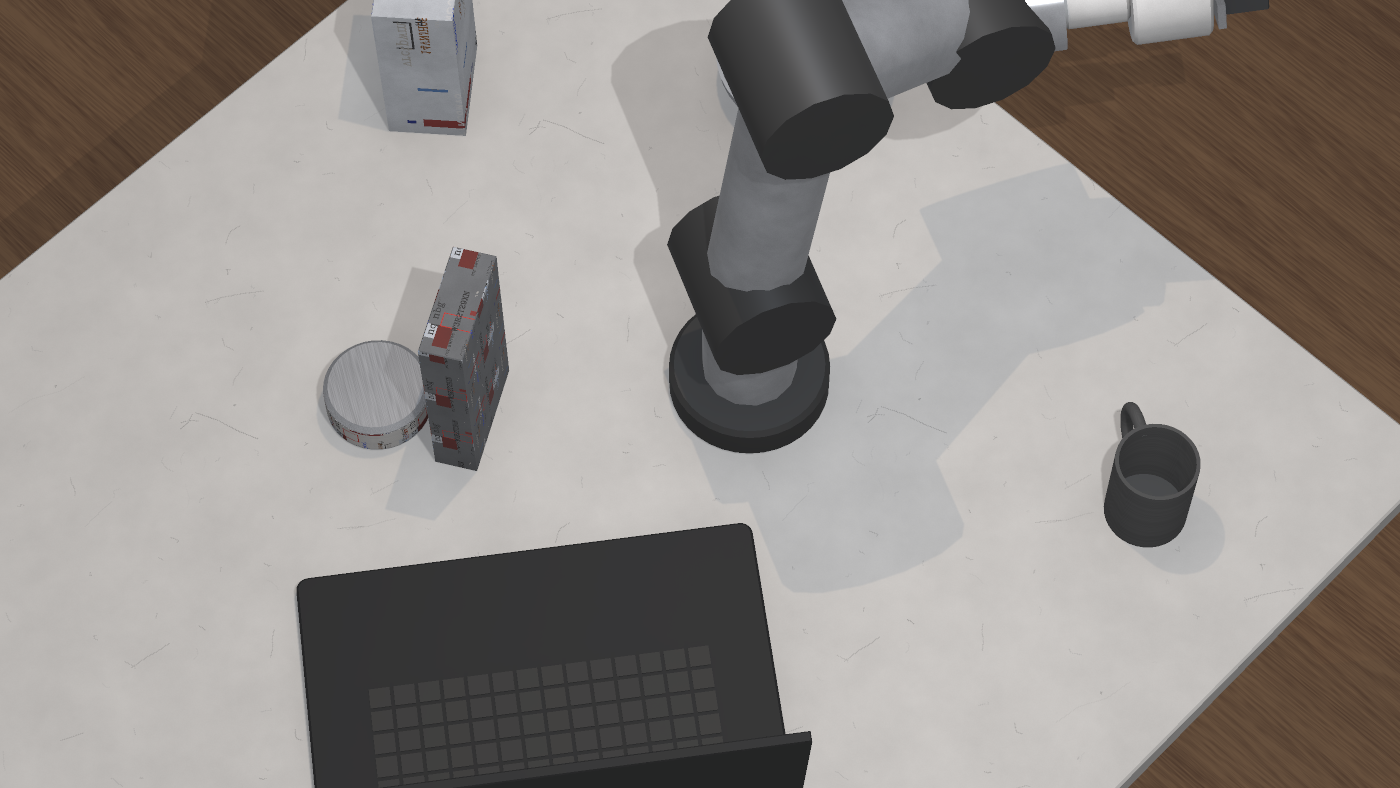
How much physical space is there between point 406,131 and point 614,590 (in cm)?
46.5

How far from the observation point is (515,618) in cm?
262.7

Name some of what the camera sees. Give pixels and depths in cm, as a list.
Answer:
- laptop (550,670): 260.5 cm

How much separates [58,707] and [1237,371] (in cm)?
97.3

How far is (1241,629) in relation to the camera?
8.641 feet

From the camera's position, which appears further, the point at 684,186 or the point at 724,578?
the point at 684,186

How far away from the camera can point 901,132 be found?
284.8cm

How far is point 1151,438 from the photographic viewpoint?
2638mm

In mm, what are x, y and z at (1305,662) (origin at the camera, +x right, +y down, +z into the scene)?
(647, 287, 3621)

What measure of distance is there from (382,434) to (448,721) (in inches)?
9.68

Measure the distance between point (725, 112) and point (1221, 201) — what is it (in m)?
1.183

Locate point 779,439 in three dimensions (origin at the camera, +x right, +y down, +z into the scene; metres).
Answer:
(0.063, 0.036, 2.691)

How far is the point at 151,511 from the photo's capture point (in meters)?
2.684

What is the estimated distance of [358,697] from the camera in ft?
8.518

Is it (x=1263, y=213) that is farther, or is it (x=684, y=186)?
(x=1263, y=213)

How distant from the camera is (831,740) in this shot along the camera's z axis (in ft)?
8.502

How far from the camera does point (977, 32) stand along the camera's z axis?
7.983 feet

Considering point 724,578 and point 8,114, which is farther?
point 8,114
